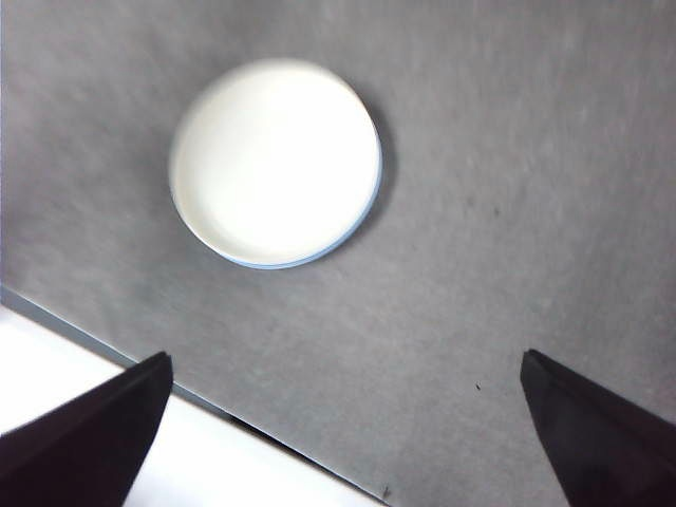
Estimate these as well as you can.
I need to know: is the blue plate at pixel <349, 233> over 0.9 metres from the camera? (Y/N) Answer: N
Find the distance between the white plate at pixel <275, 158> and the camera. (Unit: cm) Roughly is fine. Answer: Looks like 48 centimetres.
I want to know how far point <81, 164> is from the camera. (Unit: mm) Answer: It's about 557 millimetres away.
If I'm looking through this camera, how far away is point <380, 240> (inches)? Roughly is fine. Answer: That's 17 inches.
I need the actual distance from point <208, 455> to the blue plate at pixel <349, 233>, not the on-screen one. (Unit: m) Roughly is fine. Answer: roughly 0.23 metres
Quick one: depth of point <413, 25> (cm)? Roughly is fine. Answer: The depth is 51 centimetres.
